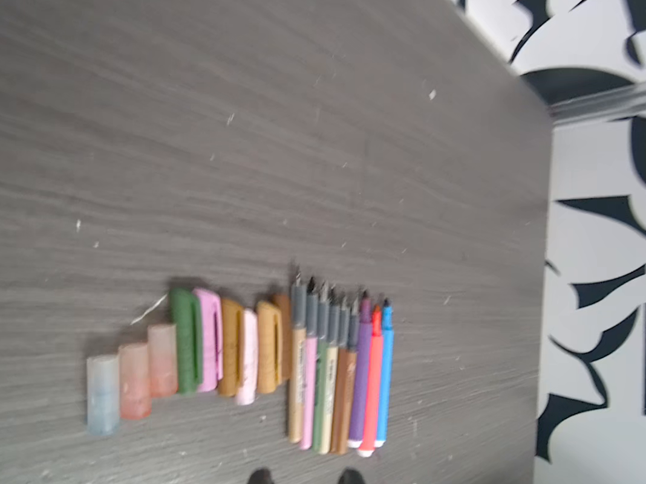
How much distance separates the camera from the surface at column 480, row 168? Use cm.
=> 53.7 centimetres
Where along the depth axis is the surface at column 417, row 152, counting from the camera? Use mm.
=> 433 millimetres
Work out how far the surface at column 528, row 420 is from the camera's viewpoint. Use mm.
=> 657 millimetres
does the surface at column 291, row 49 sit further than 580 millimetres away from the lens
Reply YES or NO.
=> NO
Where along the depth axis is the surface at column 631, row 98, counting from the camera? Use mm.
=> 704 millimetres
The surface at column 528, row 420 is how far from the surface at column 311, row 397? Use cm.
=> 51.3 centimetres
